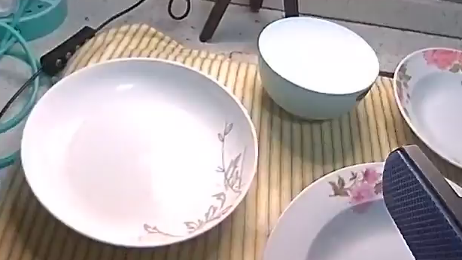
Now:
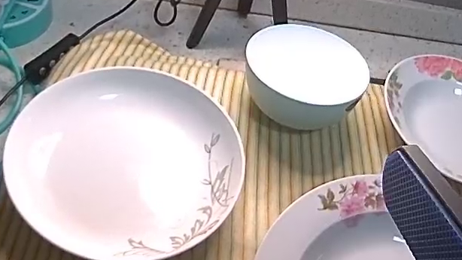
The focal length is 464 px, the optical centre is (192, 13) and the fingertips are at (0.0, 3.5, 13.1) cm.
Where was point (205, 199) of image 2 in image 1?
[219, 185]
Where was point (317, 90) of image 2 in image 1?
[328, 81]
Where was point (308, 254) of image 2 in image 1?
[319, 240]
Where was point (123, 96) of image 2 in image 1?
[138, 86]
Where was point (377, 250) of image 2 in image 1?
[387, 236]
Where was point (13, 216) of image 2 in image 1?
[29, 202]
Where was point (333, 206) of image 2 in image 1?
[343, 193]
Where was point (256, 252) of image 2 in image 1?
[269, 237]
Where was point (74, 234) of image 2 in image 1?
[90, 219]
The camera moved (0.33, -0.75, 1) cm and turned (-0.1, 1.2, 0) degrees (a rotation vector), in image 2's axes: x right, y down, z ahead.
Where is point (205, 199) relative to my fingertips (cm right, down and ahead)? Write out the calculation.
In image 1: (219, 185)
Lens distortion: too large to triangulate
Depth by eye ≈ 31.0 cm
Right of the camera ≈ 0.9 cm
Down from the camera ≈ 13.2 cm
Offset = (right, down, depth) − fingertips = (0.9, 13.2, 31.0) − (0.0, 3.5, 13.1) = (0.9, 9.7, 17.9) cm
Would closing now pinch that exact spot? no
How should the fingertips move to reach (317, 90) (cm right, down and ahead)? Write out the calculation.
In image 1: (328, 81)
Lens distortion: too large to triangulate
Depth by eye ≈ 34.5 cm
Right of the camera ≈ 9.7 cm
Down from the camera ≈ 6.0 cm
Offset = (right, down, depth) − fingertips = (9.7, 6.0, 34.5) − (0.0, 3.5, 13.1) = (9.7, 2.5, 21.4) cm
Would closing now pinch that exact spot? no
